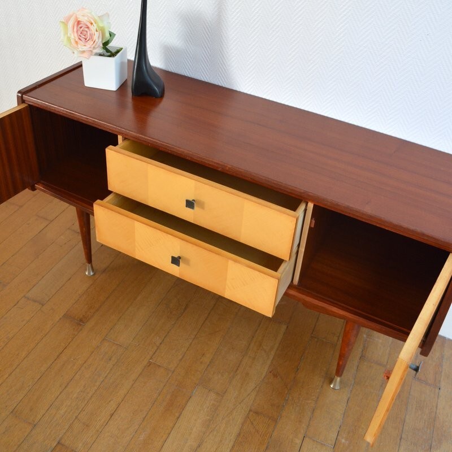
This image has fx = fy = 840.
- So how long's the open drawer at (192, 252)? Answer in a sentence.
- It's about 0.40 meters long.
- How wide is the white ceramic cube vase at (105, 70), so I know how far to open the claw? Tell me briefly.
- About 0.08 meters, judging by the image.
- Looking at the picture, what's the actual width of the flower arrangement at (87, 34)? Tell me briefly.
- 0.13 meters
